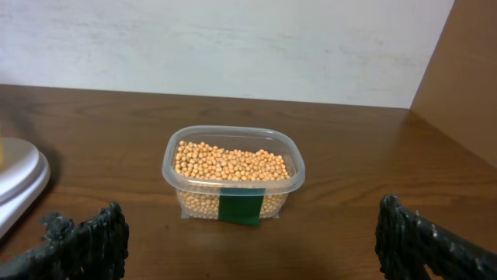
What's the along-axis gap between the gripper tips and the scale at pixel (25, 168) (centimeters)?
17.5 centimeters
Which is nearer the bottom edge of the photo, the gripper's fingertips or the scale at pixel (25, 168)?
the gripper's fingertips
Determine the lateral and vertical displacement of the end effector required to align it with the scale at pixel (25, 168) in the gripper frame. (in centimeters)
left: 25.7 centimeters; down: 8.0 centimeters
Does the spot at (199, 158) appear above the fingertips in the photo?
yes
